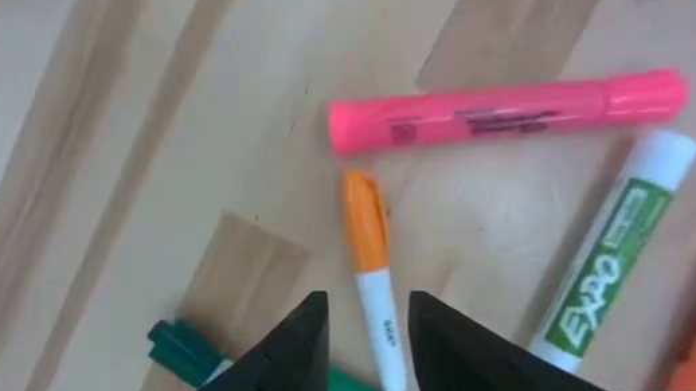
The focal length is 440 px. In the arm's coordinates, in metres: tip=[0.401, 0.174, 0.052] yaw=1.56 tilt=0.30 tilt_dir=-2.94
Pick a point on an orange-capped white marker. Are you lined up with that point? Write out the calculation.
Orange-capped white marker: pixel (375, 302)
Spot straight below the gripper: (364, 272)
Gap right in the image ≈ 0.004 m
Gap up in the image ≈ -0.012 m
Image right, in the arm's axes = (cos(yaw), sin(yaw)) = (cos(1.56), sin(1.56)) = (0.011, 1.000)
Image up, in the arm's axes = (-sin(yaw), cos(yaw)) = (-1.000, 0.011)
Move = gap right × image right + gap up × image up = 0.004 × (0.011, 1.000) + (-0.012) × (-1.000, 0.011) = (0.012, 0.004) m
New position = tip + move = (0.401, 0.174) + (0.012, 0.004) = (0.413, 0.178) m
Length of the move = √(0.012² + 0.004²) = 0.013 m
Lined up (within 0.02 m)? 0.013 < 0.02, so yes
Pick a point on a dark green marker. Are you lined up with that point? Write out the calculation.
Dark green marker: pixel (184, 350)
Spot straight below the gripper: (364, 272)
Gap right in the image ≈ -0.065 m
Gap up in the image ≈ -0.029 m
Image right, in the arm's axes = (cos(yaw), sin(yaw)) = (cos(1.56), sin(1.56)) = (0.011, 1.000)
Image up, in the arm's axes = (-sin(yaw), cos(yaw)) = (-1.000, 0.011)
Move = gap right × image right + gap up × image up = -0.065 × (0.011, 1.000) + (-0.029) × (-1.000, 0.011) = (0.028, -0.065) m
New position = tip + move = (0.401, 0.174) + (0.028, -0.065) = (0.429, 0.109) m
Length of the move = √(0.028² + (-0.065)²) = 0.071 m
Lined up (within 0.02 m)? 0.071 ≥ 0.02, so no
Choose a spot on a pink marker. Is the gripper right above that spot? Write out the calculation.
Pink marker: pixel (507, 110)
Spot straight below the gripper: (364, 272)
Gap right in the image ≈ 0.046 m
Gap up in the image ≈ 0.056 m
Image right, in the arm's axes = (cos(yaw), sin(yaw)) = (cos(1.56), sin(1.56)) = (0.011, 1.000)
Image up, in the arm's axes = (-sin(yaw), cos(yaw)) = (-1.000, 0.011)
Move = gap right × image right + gap up × image up = 0.046 × (0.011, 1.000) + 0.056 × (-1.000, 0.011) = (-0.055, 0.047) m
New position = tip + move = (0.401, 0.174) + (-0.055, 0.047) = (0.346, 0.221) m
Length of the move = √((-0.055)² + 0.047²) = 0.072 m
Lined up (within 0.02 m)? 0.072 ≥ 0.02, so no
